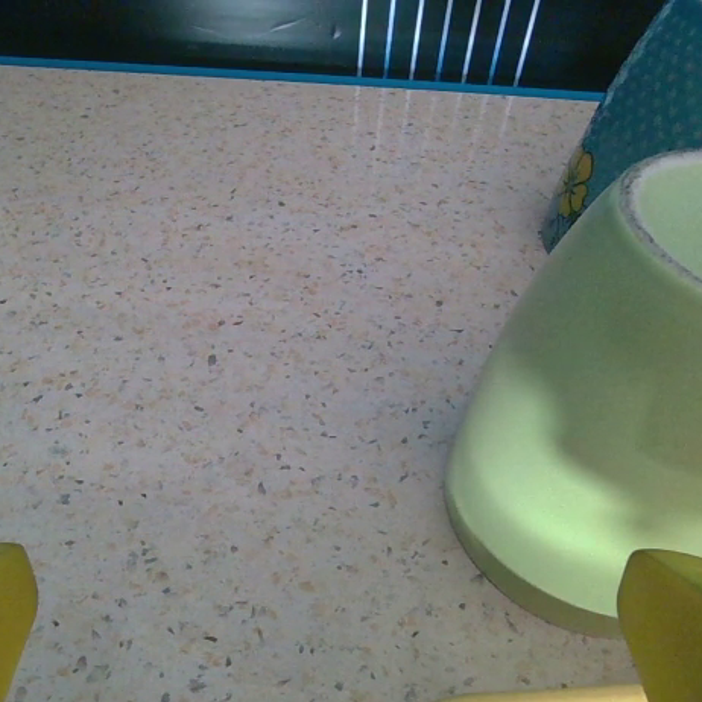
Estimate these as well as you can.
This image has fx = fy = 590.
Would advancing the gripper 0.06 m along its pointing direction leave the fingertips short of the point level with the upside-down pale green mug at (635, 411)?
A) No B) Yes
A) No
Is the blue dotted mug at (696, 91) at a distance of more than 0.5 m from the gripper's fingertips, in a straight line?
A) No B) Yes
A) No
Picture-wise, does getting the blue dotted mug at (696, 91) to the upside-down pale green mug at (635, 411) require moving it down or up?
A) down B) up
A) down
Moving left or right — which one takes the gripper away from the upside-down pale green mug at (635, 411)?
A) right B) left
B) left
